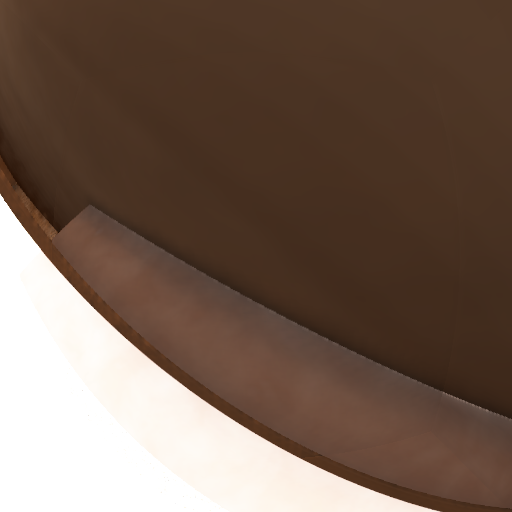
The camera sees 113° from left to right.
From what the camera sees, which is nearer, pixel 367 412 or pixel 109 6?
pixel 109 6

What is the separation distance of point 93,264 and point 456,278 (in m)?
0.31

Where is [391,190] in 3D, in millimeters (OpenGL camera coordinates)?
(46, 22, -78)

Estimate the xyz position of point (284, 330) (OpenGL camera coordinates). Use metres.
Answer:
(0.022, -0.058, -0.196)

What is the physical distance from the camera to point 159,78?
3.74 inches

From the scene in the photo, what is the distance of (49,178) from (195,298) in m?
0.48

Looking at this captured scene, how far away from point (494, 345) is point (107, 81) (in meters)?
0.26

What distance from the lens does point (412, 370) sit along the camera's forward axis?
0.15 m

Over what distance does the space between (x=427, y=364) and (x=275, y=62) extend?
185mm

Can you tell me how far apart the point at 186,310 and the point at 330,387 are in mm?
131

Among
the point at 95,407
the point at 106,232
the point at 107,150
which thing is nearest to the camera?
the point at 107,150

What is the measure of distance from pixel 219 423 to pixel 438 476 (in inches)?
6.77

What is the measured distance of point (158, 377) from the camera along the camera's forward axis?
175 mm

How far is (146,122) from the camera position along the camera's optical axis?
12.4cm

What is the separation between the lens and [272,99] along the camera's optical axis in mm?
79

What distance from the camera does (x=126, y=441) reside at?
2.418ft

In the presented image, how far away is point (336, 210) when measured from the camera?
0.10 meters

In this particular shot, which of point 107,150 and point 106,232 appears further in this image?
point 106,232

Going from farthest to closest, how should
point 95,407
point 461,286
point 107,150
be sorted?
point 95,407 > point 107,150 > point 461,286

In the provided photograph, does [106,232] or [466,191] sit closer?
[466,191]

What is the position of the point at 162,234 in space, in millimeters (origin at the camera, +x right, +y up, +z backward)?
(-86, 20, -227)

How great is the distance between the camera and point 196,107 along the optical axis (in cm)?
9.9

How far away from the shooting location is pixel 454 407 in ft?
0.45
